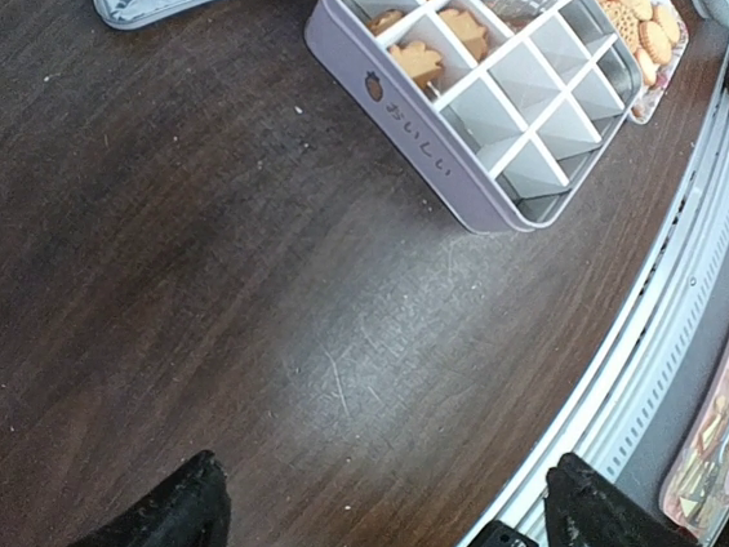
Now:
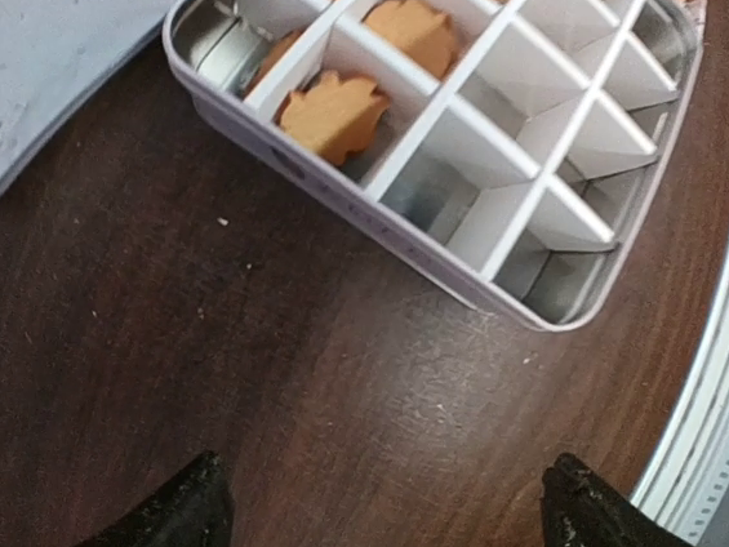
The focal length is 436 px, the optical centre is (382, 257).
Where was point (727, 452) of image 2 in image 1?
[615, 449]
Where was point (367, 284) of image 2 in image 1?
[380, 187]
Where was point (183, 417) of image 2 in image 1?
[214, 239]
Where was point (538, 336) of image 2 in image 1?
[488, 271]
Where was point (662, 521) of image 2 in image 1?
hidden
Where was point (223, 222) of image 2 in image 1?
[298, 110]
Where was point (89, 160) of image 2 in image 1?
[215, 34]
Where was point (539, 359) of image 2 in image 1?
[483, 289]
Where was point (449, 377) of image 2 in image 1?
[418, 276]
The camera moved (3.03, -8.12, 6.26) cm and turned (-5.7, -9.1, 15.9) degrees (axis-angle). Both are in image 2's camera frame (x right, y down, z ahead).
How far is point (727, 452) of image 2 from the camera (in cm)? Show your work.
In image 1: (615, 449)
Lens distortion: too large to triangulate
Estimated depth ≈ 24.7 cm
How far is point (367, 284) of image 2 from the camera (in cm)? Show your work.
In image 1: (380, 187)
Lens distortion: small
With the camera's turn undone = (380, 187) rotated by (5.7, 9.1, -15.9) degrees = (424, 135)
Parallax in y = 135 - 284 = -149 px
Pixels from centre = 135 - 257 = -122 px
Depth = (focal length · move down - pixels from centre · move ahead) / parallax = (436 · (-8.12) - (-122) · 6.26) / (-149) = (-3540.32 - (-763.72)) / (-149) = -2776.6 / (-149) = 18.6 cm
